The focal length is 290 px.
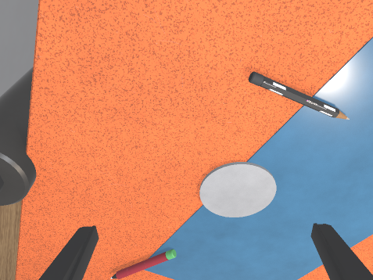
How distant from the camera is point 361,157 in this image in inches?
12.56

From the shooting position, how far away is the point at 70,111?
0.952 feet

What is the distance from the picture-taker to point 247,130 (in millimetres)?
301

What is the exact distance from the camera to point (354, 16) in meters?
0.232

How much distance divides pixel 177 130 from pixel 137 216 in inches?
5.79

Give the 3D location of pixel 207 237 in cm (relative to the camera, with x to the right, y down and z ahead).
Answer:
(3.0, 13.6, 40.9)

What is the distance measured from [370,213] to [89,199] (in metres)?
0.362

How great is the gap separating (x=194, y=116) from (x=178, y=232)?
0.187 meters

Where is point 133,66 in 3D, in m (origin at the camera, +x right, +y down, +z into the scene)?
(-0.046, -0.065, 0.261)

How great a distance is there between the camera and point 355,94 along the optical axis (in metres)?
0.273

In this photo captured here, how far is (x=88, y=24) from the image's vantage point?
0.788 feet

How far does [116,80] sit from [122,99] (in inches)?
0.77

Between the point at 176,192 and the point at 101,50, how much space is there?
18.6 cm

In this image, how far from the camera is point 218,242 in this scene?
415 millimetres

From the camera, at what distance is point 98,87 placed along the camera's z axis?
0.274m

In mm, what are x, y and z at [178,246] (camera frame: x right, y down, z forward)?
(-11, 154, 422)

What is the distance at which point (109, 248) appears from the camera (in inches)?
16.84
